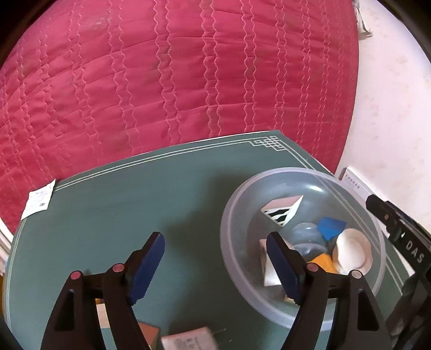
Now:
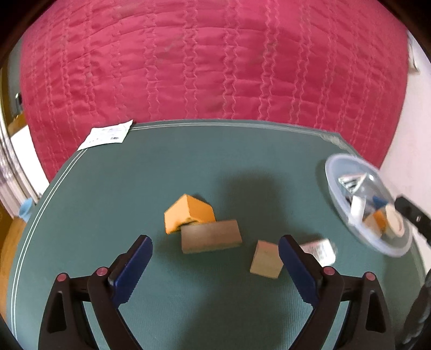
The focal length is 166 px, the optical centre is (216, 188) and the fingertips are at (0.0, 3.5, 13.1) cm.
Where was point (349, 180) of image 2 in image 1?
[275, 210]
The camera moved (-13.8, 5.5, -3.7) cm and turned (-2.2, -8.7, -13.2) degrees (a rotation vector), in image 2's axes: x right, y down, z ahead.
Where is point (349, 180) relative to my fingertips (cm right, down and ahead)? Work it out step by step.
Same point in image 1: (275, 210)
Lens distortion: too large to triangulate
Depth by eye: about 22.5 cm
Right of the camera: about 23.6 cm
Down from the camera: about -1.4 cm
From the fingertips = (right, down, depth) - fingertips = (23.6, -1.4, 22.5) - (0.0, 3.5, 13.1) = (23.6, -4.9, 9.4) cm
Between the fingers? no
